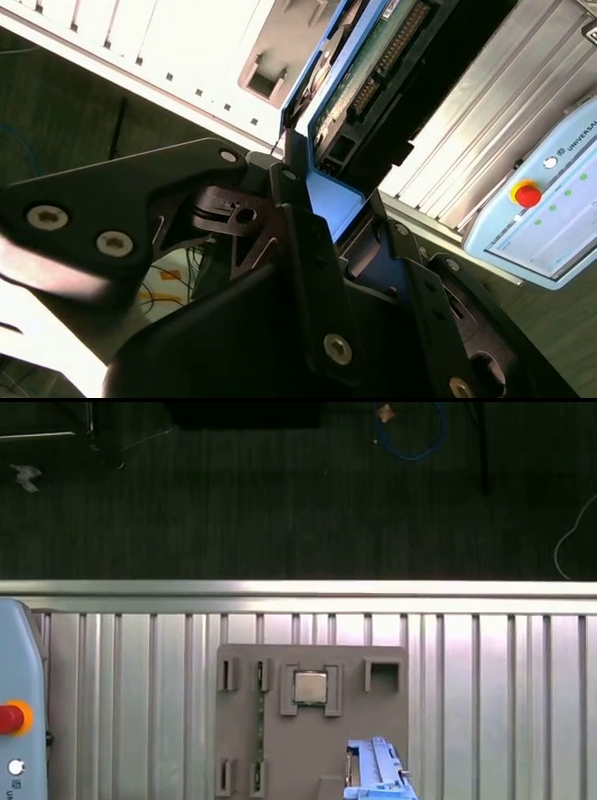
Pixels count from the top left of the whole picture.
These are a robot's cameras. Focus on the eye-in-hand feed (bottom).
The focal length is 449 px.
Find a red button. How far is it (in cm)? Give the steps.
Pixel: (6, 718)
Endpoints: (7, 705), (7, 733)
Apparent span = 733 - 705 = 28 px
Actual span: about 2.7 cm
Distance = focal length * actual span / apparent span = 449 * 2.7 / 28 = 43.3 cm
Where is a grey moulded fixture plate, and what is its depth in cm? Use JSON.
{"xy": [313, 753], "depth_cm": 48.1}
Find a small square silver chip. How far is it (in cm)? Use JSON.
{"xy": [309, 689], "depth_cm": 47.2}
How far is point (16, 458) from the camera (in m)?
1.322
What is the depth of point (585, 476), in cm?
133.6
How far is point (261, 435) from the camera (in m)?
1.332
